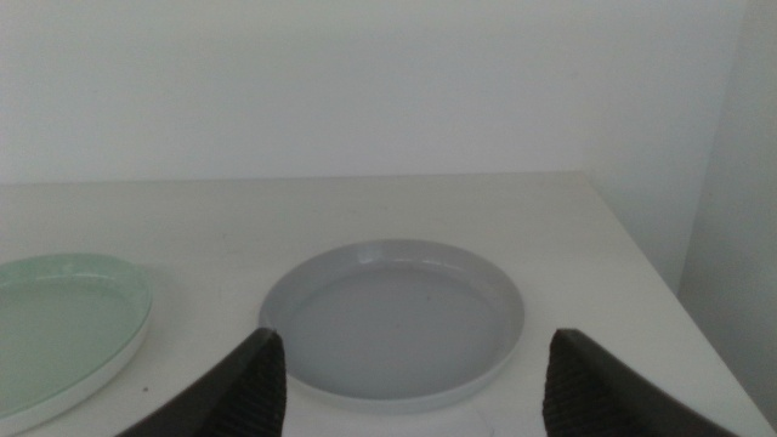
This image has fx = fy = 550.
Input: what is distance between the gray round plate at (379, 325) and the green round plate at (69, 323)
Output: about 0.24 m
